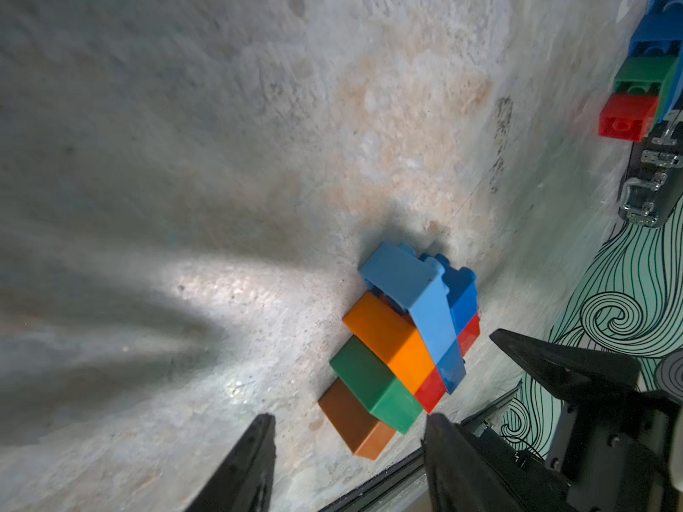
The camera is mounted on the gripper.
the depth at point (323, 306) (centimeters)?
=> 12.6 cm
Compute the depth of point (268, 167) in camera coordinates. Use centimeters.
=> 8.6 cm
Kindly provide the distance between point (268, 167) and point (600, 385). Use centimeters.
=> 23.7 cm
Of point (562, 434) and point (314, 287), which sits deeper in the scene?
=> point (562, 434)
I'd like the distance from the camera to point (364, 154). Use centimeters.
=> 10.6 cm
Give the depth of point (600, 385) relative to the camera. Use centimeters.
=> 18.1 cm
